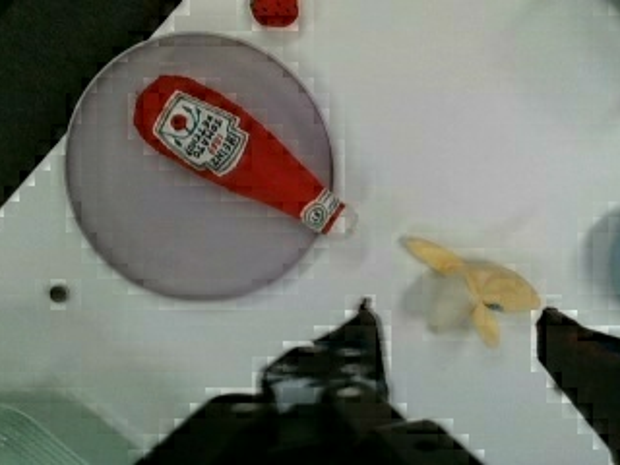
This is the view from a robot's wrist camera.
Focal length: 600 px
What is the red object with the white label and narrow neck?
A ketchup bottle.
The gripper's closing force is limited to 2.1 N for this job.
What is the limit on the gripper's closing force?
The gripper's closing force is limited to 2.1 N.
Please tell me the depth of the spot at (591, 148) as seen from the camera.
56.7 centimetres
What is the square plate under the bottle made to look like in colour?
The plate is round, not square; it's greyish.
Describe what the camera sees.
A white surface is seen from above, with a round greyish plate holding a red bottle that has a printed label. To the right is a pale yellow object that looks like a peeled banana, and a small red item is at the top edge. Dark gripper parts show at the bottom, and part of a greenish, see-through container is in the lower left corner.
Which of the spot at (107, 18) and the banana located at (473, 289) is at the greater distance from the camera?
the spot at (107, 18)
distance from camera to the spot at (601, 312)?
57.0 centimetres
